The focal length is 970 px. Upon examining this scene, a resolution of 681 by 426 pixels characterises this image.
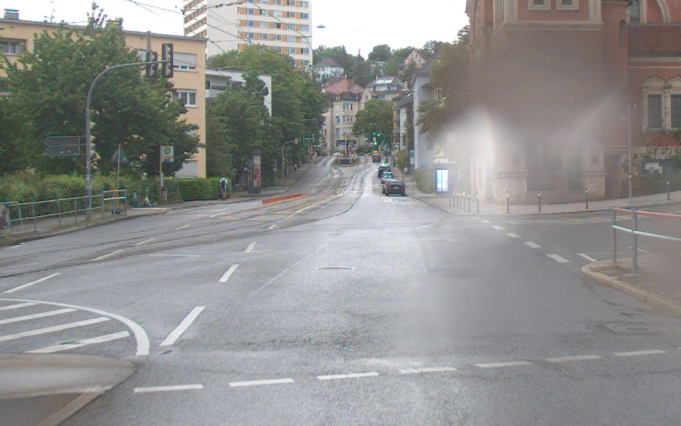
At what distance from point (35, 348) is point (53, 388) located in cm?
212

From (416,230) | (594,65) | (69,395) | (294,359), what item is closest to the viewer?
(69,395)

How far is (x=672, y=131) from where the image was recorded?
44441 mm

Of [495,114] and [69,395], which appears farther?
[495,114]

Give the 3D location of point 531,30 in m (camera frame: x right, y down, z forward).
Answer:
(8.79, -8.05, 44.21)

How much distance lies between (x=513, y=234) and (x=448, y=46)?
48.1 meters

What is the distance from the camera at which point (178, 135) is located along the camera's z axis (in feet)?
219

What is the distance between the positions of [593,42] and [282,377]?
3940 centimetres

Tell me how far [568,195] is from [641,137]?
183 inches

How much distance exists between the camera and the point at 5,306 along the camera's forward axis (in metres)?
12.5

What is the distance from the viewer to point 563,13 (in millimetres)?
44205

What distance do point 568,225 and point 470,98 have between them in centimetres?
4174

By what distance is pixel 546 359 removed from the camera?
819cm

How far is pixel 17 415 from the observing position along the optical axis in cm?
642

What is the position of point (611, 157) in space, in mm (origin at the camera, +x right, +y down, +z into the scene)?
(13620, -2651, 48024)

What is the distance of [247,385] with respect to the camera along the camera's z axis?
739cm

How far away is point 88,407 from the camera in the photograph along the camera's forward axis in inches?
263

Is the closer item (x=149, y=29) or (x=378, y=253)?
(x=378, y=253)

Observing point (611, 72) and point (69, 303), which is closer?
point (69, 303)

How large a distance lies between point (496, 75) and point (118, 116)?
72.8 ft

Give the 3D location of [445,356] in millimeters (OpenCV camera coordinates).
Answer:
(911, 1184, 8439)

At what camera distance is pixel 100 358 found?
8532mm

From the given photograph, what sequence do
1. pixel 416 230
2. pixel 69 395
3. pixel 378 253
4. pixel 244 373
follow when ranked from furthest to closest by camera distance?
pixel 416 230 → pixel 378 253 → pixel 244 373 → pixel 69 395
